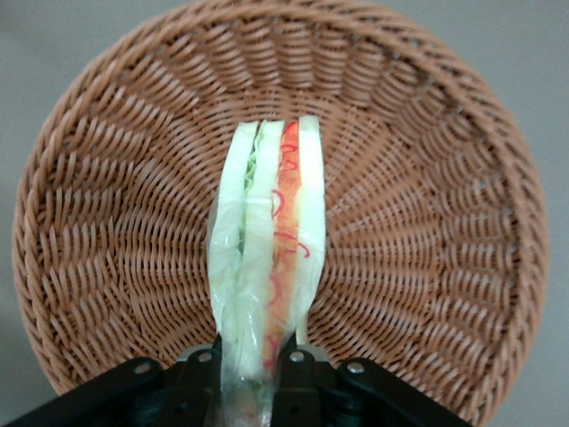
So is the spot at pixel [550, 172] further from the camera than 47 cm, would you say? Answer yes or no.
No
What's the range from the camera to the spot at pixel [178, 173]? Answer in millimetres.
228
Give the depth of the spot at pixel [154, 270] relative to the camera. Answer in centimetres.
23.4
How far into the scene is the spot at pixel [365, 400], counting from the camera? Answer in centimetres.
9.8
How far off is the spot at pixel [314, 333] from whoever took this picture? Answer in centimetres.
23.7
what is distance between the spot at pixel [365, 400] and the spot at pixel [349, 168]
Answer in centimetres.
14.8
